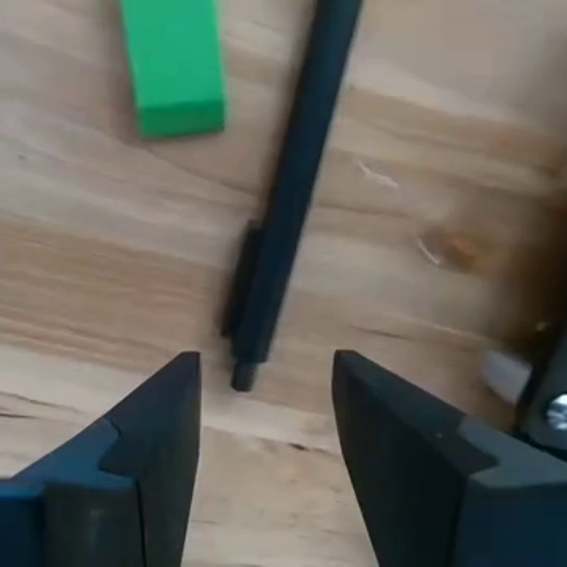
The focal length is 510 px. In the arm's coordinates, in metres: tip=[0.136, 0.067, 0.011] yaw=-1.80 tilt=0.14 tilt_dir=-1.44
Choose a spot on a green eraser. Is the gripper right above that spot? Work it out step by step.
Green eraser: at (172, 25)
Going straight down, the gripper lands at: (258, 335)
Gap right in the image ≈ -0.020 m
Gap up in the image ≈ 0.070 m
Image right, in the arm's axes = (cos(yaw), sin(yaw)) = (cos(-1.80), sin(-1.80)) = (-0.227, -0.974)
Image up, in the arm's axes = (-sin(yaw), cos(yaw)) = (0.974, -0.227)
Move = gap right · image right + gap up · image up = -0.020 · (-0.227, -0.974) + 0.070 · (0.974, -0.227) = (0.073, 0.004) m
Target = tip + move = (0.136, 0.067) + (0.073, 0.004) = (0.209, 0.071) m
Length of the move = √(0.073² + 0.004²) = 0.073 m
Lined up (within 0.02 m)? 0.073 ≥ 0.02, so no
